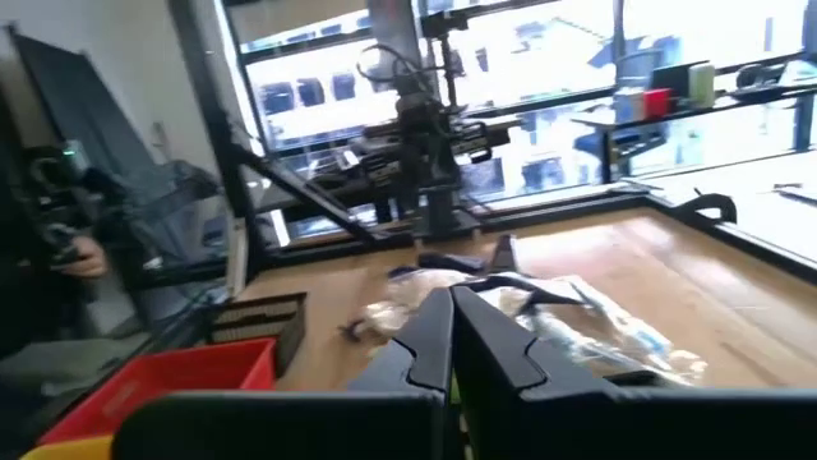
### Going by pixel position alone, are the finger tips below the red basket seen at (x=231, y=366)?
No.

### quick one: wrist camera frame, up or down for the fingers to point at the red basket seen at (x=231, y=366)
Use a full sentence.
To point right at the red basket, the image-frame shift for the gripper is down.

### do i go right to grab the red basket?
No.

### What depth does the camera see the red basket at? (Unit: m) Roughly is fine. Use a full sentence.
From where the picture was taken, the red basket is about 0.41 m away.

